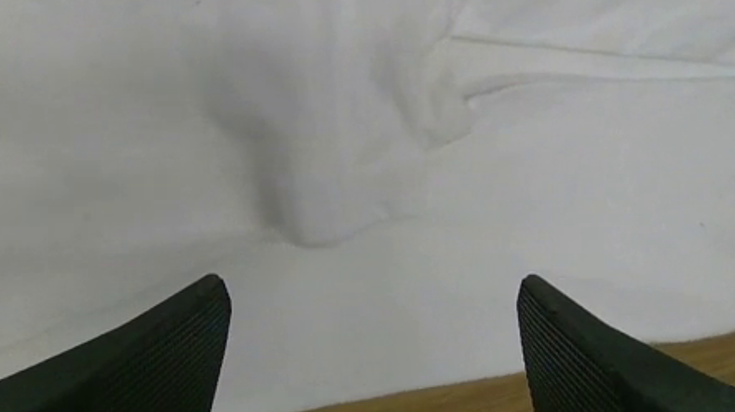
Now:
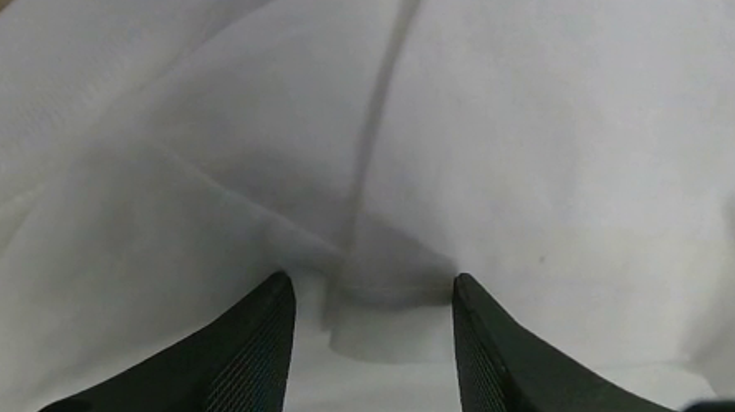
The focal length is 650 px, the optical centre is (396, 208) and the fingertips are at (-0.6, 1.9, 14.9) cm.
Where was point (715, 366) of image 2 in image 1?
[288, 223]
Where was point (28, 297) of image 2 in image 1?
out of view
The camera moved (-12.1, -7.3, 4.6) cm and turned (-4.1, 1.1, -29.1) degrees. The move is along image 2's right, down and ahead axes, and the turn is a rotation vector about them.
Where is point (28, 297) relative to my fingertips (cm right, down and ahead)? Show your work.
Match in image 1: out of view, so can't triangulate
Estimated depth ~ 13.9 cm
Right of the camera = (x - centre x) * depth / focal length = (28 - 396) * 13.9 / 650 = -7.9 cm
Down from the camera = (y - centre y) * depth / focal length = (297 - 208) * 13.9 / 650 = 1.9 cm
Offset = (right, down, depth) - fingertips = (-7.9, 1.9, 13.9) - (-0.6, 1.9, 14.9) = (-7.3, 0.0, -1.0) cm
If I closed now, would that point be between the fingertips? no
